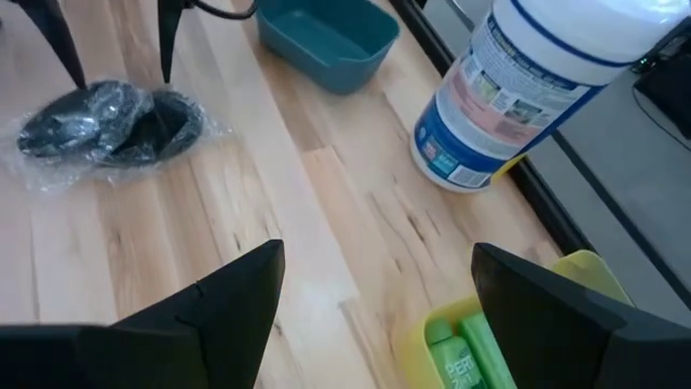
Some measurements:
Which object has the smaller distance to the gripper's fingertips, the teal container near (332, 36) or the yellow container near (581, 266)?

the yellow container

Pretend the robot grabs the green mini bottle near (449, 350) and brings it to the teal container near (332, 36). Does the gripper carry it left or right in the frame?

left

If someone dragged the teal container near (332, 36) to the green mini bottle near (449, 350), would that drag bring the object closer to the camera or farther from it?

closer

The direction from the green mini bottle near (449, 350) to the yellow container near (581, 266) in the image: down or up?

up

